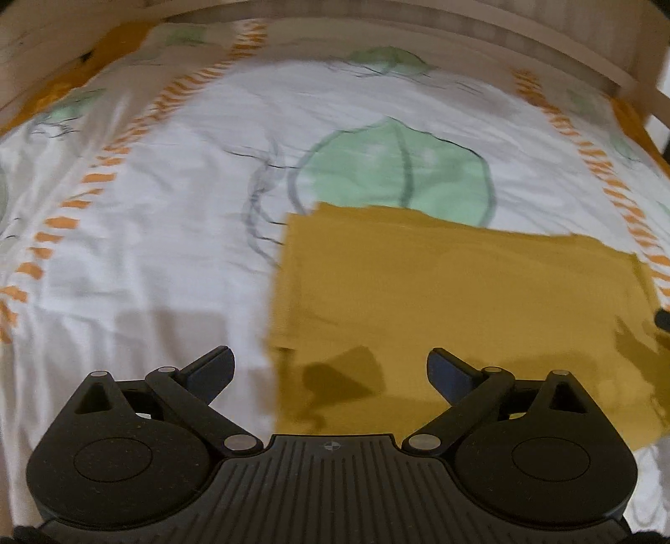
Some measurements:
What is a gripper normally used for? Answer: It is used for grasping and holding objects.
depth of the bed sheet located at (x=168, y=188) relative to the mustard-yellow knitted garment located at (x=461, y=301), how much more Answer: about 7.9 cm
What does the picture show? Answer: A black robotic gripper is in front of a folded mustard-yellow cloth lying on a white sheet with green and orange patterns.
